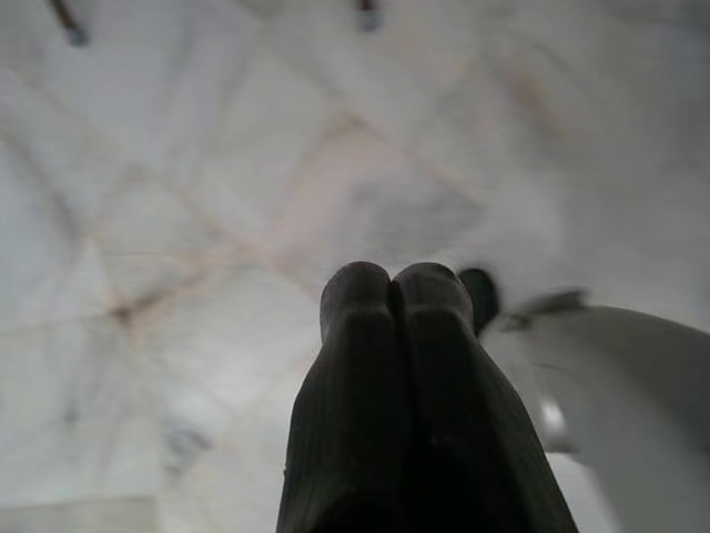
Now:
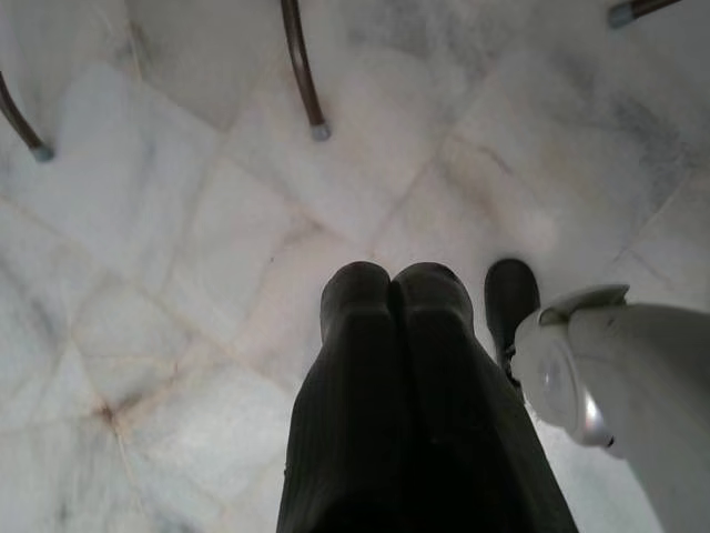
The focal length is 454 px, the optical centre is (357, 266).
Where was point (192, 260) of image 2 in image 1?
[223, 154]
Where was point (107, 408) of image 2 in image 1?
[123, 308]
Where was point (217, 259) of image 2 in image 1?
[250, 154]
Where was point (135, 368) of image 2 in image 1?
[156, 266]
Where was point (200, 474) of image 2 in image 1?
[215, 381]
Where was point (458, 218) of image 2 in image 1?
[506, 119]
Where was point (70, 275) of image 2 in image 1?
[94, 168]
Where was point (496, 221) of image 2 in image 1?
[545, 123]
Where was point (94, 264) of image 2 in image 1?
[121, 157]
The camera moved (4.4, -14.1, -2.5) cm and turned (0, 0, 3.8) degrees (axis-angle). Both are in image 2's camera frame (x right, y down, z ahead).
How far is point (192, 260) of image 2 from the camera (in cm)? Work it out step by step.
In image 1: (223, 154)
Lens distortion: small
Corrected for the turn = (223, 154) rotated by (0, 0, -3.8) degrees = (216, 163)
Shift in y = 163 - 260 = -97 px
Pixels from centre = 163 - 266 = -103 px
Depth = (focal length * move down - pixels from centre * move ahead) / shift = (454 * (-14.1) - (-103) * (-2.5)) / (-97) = (-6401.4 - 257.5) / (-97) = -6658.9 / (-97) = 68.6 cm
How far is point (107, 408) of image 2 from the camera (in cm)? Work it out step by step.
In image 1: (123, 308)
Lens distortion: small
Corrected for the turn = (123, 308) rotated by (0, 0, -3.8) degrees = (126, 323)
Shift in y = 323 - 408 = -85 px
Pixels from centre = 323 - 266 = 57 px
Depth = (focal length * move down - pixels from centre * move ahead) / shift = (454 * (-14.1) - 57 * (-2.5)) / (-85) = (-6401.4 - (-142.5)) / (-85) = -6258.9 / (-85) = 73.6 cm
